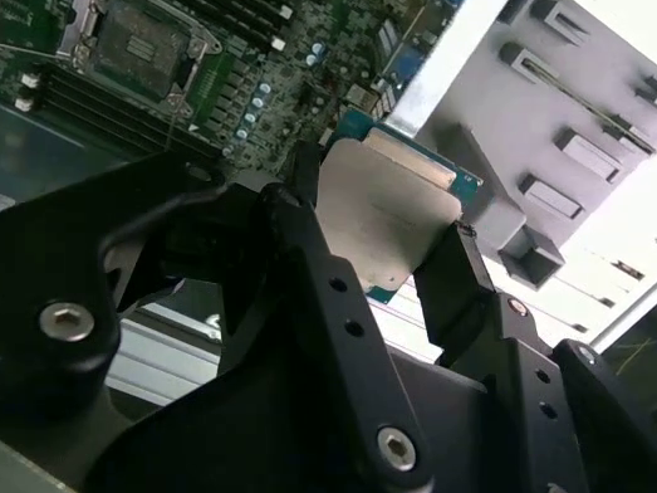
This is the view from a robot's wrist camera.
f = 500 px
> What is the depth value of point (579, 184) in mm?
422 millimetres
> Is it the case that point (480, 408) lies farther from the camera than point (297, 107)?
no
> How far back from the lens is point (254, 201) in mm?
114 millimetres
